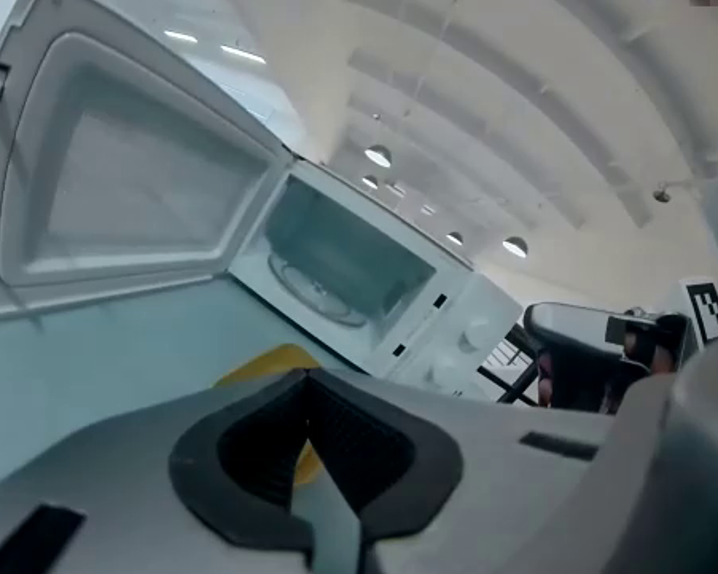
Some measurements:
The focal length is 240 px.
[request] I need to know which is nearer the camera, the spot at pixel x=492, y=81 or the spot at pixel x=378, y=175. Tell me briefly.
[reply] the spot at pixel x=492, y=81
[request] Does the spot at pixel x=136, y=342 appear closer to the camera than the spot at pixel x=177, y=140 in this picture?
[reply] No
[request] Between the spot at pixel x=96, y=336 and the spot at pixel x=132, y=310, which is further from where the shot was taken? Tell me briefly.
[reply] The farther one is the spot at pixel x=132, y=310.
